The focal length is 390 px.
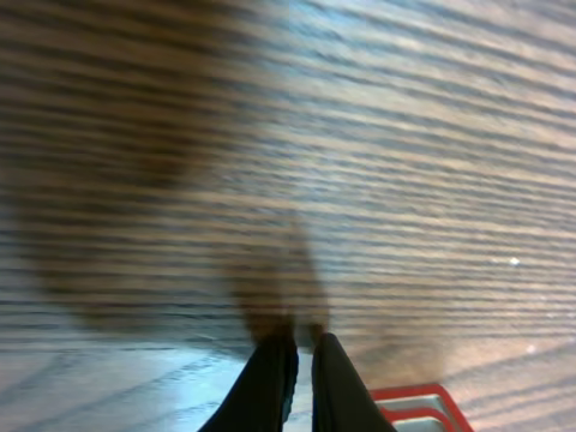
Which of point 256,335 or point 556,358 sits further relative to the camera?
point 556,358

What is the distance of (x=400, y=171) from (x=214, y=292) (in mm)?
47

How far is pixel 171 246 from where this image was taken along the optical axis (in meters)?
0.076

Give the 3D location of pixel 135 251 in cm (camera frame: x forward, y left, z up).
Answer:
(7.5, 2.9, -0.7)

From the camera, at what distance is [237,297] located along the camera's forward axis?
0.086 meters

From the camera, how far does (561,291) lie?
0.366 feet

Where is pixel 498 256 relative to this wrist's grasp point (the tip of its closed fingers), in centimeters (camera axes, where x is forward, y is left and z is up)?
(0.4, -5.4, 2.4)

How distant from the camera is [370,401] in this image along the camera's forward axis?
6.2 cm

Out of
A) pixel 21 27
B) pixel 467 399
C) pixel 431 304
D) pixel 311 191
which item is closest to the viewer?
pixel 21 27

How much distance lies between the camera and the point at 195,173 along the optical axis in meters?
0.070

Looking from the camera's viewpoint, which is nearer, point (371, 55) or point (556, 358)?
point (371, 55)

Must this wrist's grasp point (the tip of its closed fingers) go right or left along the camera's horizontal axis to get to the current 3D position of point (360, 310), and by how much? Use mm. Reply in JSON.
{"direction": "right", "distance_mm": 18}

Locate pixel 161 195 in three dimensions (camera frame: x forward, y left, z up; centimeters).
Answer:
(7.1, 2.3, 0.4)

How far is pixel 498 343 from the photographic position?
0.385ft

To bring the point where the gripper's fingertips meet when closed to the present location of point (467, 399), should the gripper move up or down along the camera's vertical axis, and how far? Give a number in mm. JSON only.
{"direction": "down", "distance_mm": 27}

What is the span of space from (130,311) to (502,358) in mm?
111

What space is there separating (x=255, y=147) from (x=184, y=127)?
1.3 cm

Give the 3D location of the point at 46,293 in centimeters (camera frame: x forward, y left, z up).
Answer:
(7.5, 4.7, -1.5)

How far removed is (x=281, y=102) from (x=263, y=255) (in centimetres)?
3.2

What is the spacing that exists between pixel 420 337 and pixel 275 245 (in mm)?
54

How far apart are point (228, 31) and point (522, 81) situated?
0.058m

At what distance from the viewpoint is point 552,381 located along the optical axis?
13.6cm

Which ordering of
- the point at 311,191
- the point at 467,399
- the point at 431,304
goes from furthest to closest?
the point at 467,399
the point at 431,304
the point at 311,191

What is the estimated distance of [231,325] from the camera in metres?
0.089

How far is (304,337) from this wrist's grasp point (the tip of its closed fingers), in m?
0.006

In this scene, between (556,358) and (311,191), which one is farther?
(556,358)

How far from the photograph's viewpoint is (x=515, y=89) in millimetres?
77
